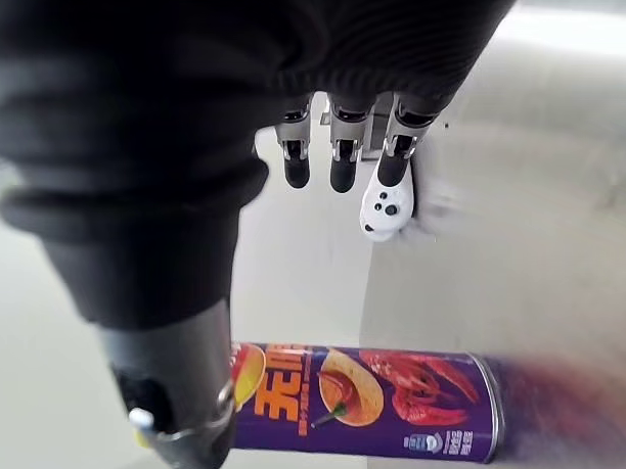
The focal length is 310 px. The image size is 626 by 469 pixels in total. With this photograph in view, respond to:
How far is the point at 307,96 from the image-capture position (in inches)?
4.84

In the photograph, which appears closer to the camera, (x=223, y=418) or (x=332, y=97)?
(x=223, y=418)

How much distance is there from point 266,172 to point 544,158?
18.4 centimetres

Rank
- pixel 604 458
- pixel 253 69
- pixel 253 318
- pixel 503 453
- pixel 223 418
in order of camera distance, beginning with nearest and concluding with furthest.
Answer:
pixel 253 69
pixel 223 418
pixel 604 458
pixel 503 453
pixel 253 318

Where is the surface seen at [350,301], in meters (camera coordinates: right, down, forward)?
(0.085, 0.155, 0.706)

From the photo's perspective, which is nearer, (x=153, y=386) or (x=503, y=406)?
(x=153, y=386)

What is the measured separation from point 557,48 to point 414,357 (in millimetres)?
193

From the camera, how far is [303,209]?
74.0 cm

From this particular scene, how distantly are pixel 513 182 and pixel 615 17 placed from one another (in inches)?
3.69

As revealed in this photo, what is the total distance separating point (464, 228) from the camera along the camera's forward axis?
0.27 meters

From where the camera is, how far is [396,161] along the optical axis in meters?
0.17

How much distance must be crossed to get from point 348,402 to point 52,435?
791mm

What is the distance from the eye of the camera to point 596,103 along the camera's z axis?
0.15 metres

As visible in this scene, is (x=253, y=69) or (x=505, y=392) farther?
(x=505, y=392)

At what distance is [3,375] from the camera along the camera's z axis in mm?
635

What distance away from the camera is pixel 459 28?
65mm

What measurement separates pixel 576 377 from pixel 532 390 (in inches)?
1.20

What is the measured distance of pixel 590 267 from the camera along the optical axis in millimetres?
146

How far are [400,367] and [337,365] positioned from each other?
4.0 centimetres

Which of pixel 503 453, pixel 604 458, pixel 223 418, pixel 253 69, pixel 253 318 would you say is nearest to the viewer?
pixel 253 69

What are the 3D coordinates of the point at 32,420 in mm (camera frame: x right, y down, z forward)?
(-601, 399, 615)

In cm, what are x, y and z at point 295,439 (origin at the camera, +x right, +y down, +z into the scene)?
(-1.0, 11.5, 16.9)

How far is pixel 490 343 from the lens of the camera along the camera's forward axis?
0.696 feet
